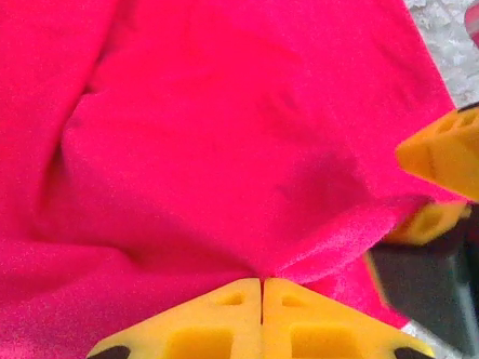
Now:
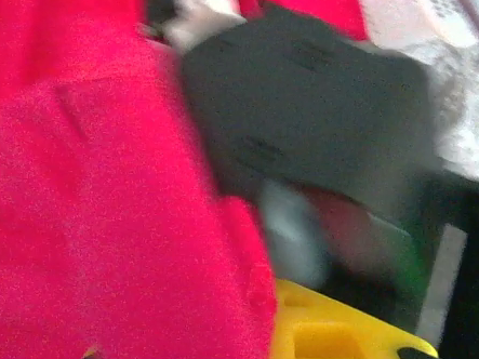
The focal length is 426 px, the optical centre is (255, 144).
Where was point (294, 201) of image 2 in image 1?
moved
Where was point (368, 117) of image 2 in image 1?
moved
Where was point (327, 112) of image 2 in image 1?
moved
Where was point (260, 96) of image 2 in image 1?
moved
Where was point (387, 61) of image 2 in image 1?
moved
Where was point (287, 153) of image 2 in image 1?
moved
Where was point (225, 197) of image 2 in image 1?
moved
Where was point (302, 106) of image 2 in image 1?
moved
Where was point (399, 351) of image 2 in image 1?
on the gripper
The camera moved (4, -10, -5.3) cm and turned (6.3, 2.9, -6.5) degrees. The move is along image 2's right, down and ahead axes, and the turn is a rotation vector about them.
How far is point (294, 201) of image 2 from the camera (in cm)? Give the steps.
In image 1: it moved, so can't triangulate
Depth ≈ 8.4 cm
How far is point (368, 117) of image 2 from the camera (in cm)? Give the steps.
In image 1: it moved, so can't triangulate
Depth ≈ 8.0 cm
